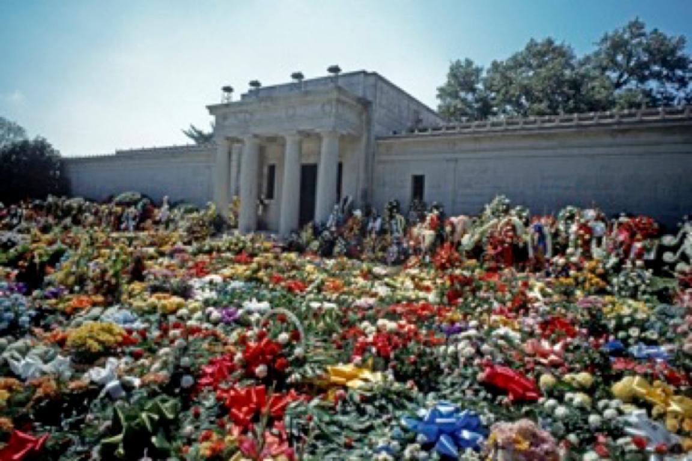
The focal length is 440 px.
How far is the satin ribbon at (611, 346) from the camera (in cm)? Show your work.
Edge pixels: (601, 346), (624, 346)
Physical size ≈ 29.5 cm
Apparent size = 624 - 601 = 23 px
Depth = focal length × physical size / apparent size = 440 × 29.5 / 23 = 564.3 cm
